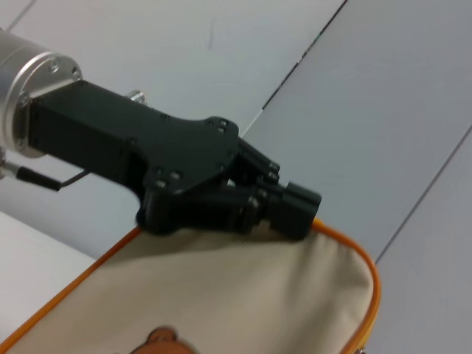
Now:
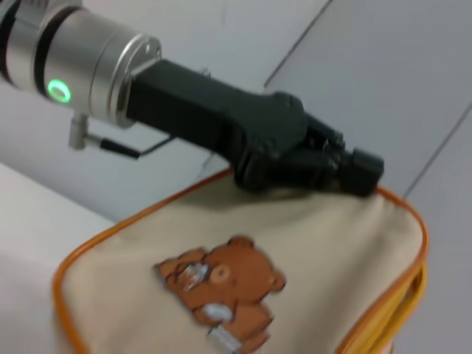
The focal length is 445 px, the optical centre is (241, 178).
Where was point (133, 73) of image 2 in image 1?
[32, 95]
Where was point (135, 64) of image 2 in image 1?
[36, 86]
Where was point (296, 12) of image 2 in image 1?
[288, 44]
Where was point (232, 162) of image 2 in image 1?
[141, 201]
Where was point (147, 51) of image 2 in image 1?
[53, 71]
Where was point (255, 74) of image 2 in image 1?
[247, 107]
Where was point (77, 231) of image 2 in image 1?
[51, 271]
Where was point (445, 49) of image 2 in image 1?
[438, 78]
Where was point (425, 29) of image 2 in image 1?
[417, 58]
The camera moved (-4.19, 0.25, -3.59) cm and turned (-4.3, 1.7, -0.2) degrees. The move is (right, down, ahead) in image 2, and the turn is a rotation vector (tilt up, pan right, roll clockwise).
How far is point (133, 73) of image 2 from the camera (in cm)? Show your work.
Same point in image 1: (32, 95)
Lens distortion: small
Without the rotation = (32, 95) rotated by (4.3, -1.7, 0.2) degrees = (12, 58)
Disparity in x = 12 - 133 = -121 px
Pixels from centre = 12 - 241 = -229 px
Depth = (focal length × move right - pixels from centre × move ahead) / disparity = (445 × (-4.19) - (-229) × (-3.59)) / (-121) = (-1864.55 - 822.11) / (-121) = -2686.66 / (-121) = 22.2 cm
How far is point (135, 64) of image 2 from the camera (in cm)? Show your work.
Same point in image 1: (36, 86)
Lens distortion: small
Without the rotation = (36, 86) rotated by (4.3, -1.7, 0.2) degrees = (16, 48)
Disparity in x = 16 - 135 = -119 px
Pixels from centre = 16 - 241 = -225 px
Depth = (focal length × move right - pixels from centre × move ahead) / disparity = (445 × (-4.19) - (-225) × (-3.59)) / (-119) = (-1864.55 - 807.75) / (-119) = -2672.3 / (-119) = 22.5 cm
